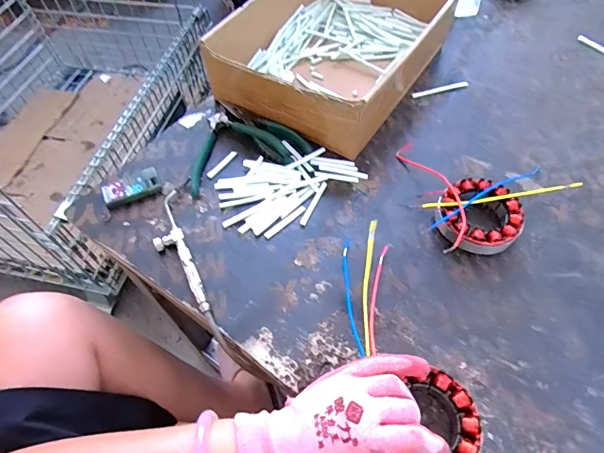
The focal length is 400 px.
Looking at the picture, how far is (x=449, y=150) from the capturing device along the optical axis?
0.52 m

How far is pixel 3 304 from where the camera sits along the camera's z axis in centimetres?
41.7

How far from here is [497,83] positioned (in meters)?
0.60

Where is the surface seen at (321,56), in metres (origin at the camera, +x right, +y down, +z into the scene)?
(0.030, -0.263, 0.614)

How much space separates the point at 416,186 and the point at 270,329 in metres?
0.24

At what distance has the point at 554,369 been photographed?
1.193ft

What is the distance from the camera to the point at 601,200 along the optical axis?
0.47 m

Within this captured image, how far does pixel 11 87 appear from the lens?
1.29 meters

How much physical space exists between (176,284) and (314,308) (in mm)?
146

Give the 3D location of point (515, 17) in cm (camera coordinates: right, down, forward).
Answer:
(37.1, -36.5, 69.3)

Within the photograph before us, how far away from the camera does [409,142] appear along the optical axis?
52.0cm

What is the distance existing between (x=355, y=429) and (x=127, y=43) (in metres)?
1.43

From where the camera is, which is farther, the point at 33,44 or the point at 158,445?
the point at 33,44

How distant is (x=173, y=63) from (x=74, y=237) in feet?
1.72

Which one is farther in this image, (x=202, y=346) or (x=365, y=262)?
(x=202, y=346)

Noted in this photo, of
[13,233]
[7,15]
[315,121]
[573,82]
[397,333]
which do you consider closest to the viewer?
[397,333]

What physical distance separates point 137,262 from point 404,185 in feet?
1.05

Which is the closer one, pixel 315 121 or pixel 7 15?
pixel 315 121

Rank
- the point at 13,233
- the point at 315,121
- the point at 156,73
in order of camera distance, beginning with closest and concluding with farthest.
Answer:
1. the point at 315,121
2. the point at 13,233
3. the point at 156,73

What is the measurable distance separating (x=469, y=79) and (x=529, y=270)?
320 millimetres

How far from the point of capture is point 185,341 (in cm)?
98.8

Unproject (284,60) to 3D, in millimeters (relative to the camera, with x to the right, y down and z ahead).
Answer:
(-27, -252, 600)

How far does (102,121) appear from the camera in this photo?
125.5 centimetres
